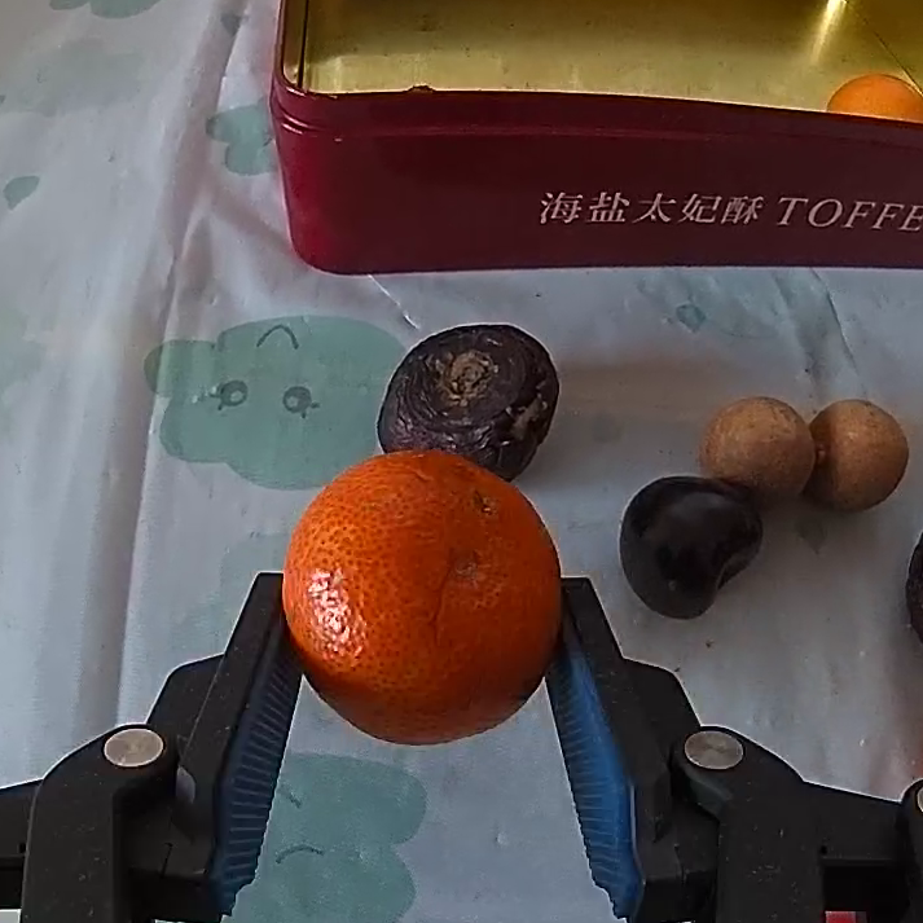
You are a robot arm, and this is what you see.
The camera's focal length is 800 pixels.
I'd like to know the distance between the black plum seen at 691,531 and the small brown fruit seen at 865,449. I need it in cm. Write numbers in words.
four centimetres
I'd like the distance from the camera to the black plum seen at 691,531. I need it in cm. Write numbers in words.
thirteen centimetres
I'm curious how wide the large orange seen at 418,566 is. I need it in cm. Write numbers in words.
four centimetres
How far does the camera sit from the small brown fruit seen at 865,449, in cm? Write numbers in words.
fourteen centimetres
Guess how far the large orange seen at 418,566 is from the lens. I need it in cm. Write numbers in words.
ten centimetres
